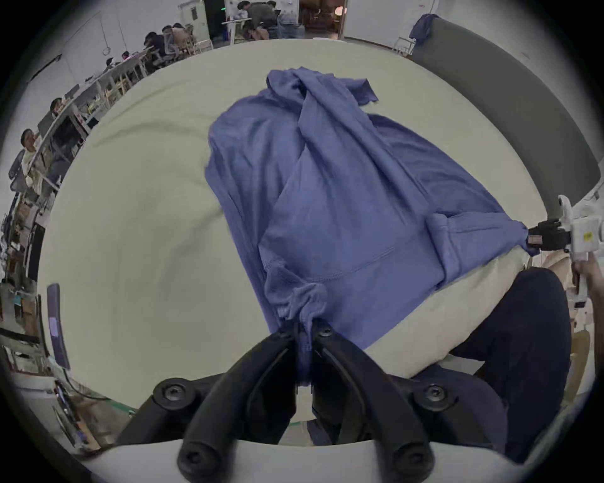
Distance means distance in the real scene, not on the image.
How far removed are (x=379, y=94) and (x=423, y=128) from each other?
0.128 m

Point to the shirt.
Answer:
(327,202)

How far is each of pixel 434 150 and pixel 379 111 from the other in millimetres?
123

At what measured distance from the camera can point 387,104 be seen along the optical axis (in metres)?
0.269

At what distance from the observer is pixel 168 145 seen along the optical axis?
0.200 meters

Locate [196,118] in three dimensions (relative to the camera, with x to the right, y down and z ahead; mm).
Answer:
(-178, -209, 221)

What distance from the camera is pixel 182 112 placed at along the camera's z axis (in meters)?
0.232

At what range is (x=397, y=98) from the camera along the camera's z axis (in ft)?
0.950

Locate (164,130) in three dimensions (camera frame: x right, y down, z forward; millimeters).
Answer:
(-240, -194, 211)

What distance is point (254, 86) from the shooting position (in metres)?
0.263

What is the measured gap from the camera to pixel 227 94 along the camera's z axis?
0.826 ft

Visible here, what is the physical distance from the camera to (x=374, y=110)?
250mm

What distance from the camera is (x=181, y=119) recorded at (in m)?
0.221
